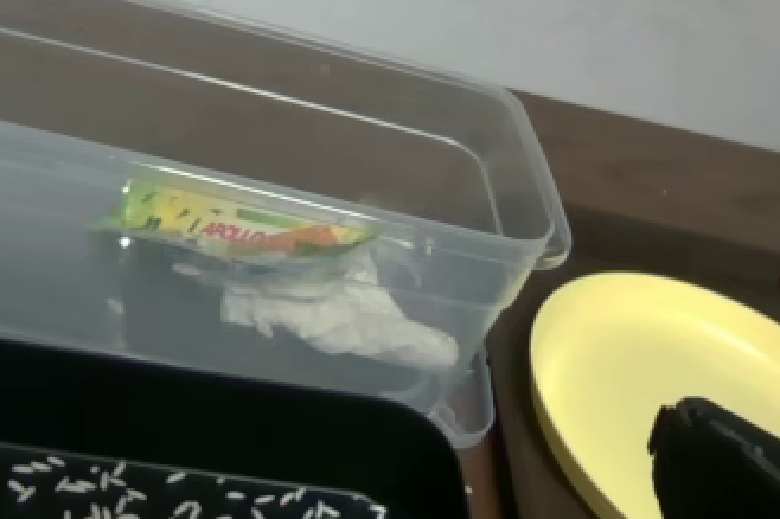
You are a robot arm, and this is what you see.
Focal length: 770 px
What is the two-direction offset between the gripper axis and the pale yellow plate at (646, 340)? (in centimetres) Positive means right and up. 16.6, -17.4
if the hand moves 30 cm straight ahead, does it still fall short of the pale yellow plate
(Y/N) N.
